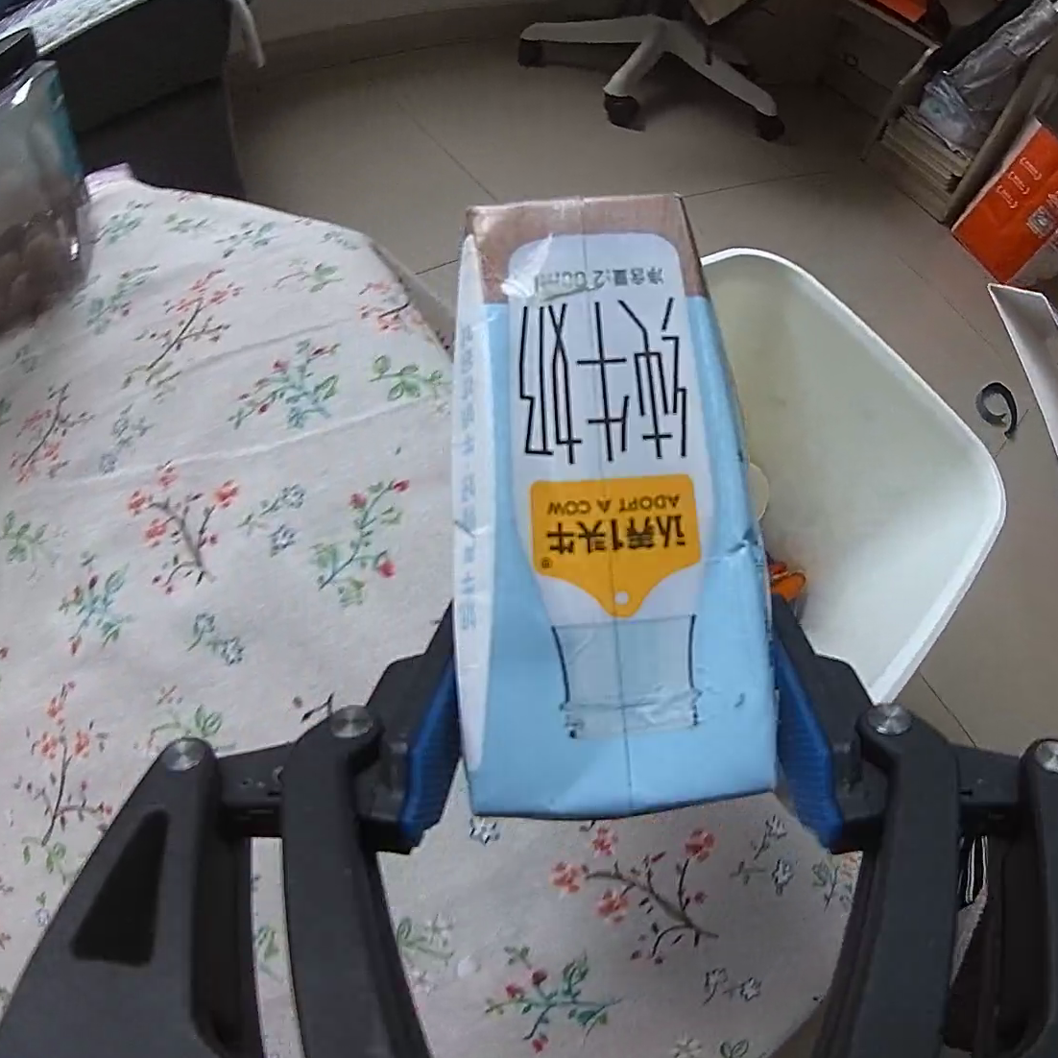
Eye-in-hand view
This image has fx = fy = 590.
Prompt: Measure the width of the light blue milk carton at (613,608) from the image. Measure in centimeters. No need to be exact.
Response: About 5 cm, judging by the image.

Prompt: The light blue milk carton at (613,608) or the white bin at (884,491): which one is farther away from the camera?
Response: The farther one is the white bin.

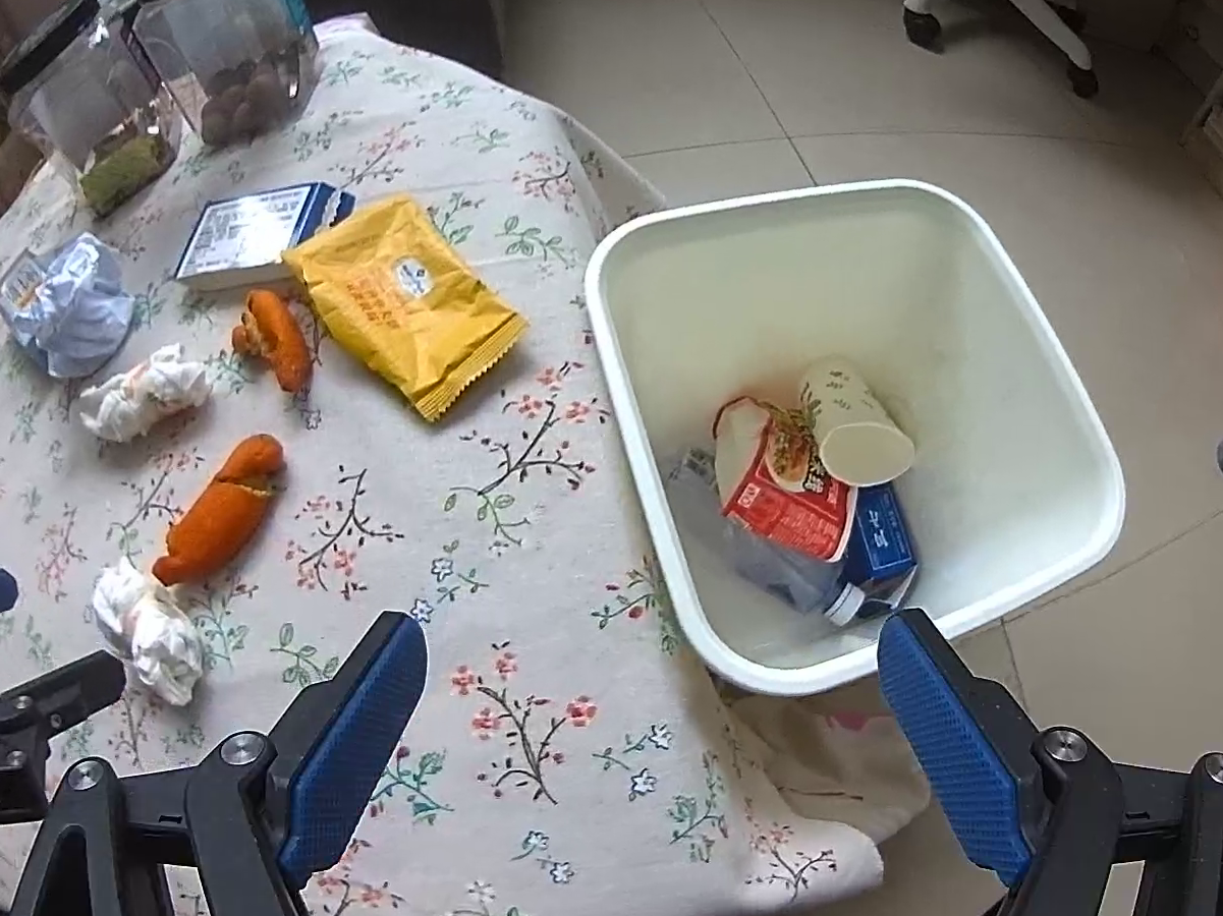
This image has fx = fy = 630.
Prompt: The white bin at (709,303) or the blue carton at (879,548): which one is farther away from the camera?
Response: The farther one is the blue carton.

